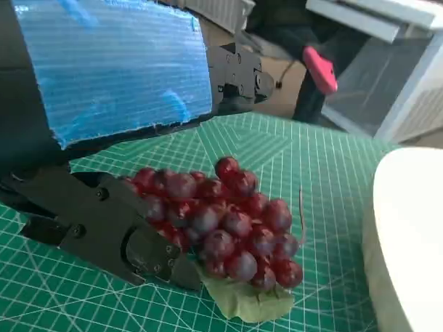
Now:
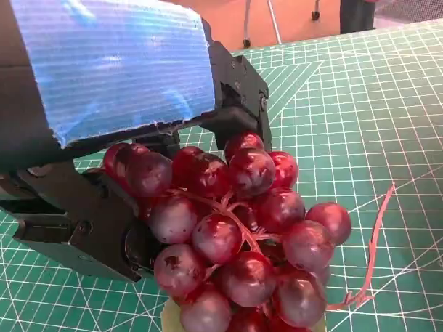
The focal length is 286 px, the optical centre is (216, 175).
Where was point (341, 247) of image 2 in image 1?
hidden
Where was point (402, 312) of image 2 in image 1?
[319, 309]
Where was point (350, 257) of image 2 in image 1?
hidden
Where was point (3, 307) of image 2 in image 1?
[21, 260]
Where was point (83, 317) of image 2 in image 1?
[98, 280]
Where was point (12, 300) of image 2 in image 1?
[30, 256]
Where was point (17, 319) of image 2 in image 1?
[36, 272]
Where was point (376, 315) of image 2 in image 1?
[304, 309]
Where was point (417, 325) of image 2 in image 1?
[325, 317]
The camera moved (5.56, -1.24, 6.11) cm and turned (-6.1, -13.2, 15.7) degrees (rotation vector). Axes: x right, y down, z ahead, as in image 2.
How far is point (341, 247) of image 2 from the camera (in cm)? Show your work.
In image 1: hidden, so can't triangulate
Depth by eye ≈ 13.9 cm
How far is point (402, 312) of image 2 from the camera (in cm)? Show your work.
In image 1: (319, 309)
Lens distortion: small
With the camera's turn undone = (319, 309) rotated by (6.1, 13.2, -15.7) degrees = (428, 244)
Disparity in y = 244 − 312 = -68 px
Pixels from centre = 244 − 175 = 69 px
Depth = (focal length × move down − pixels from centre × move ahead) / disparity = (286 × (-1.24) − 69 × 6.11) / (-68) = (-354.64 − 421.59) / (-68) = -776.23 / (-68) = 11.4 cm
